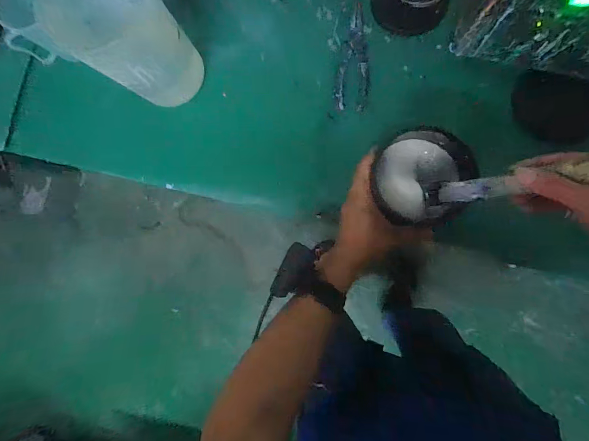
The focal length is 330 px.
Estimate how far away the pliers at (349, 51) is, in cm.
53.0
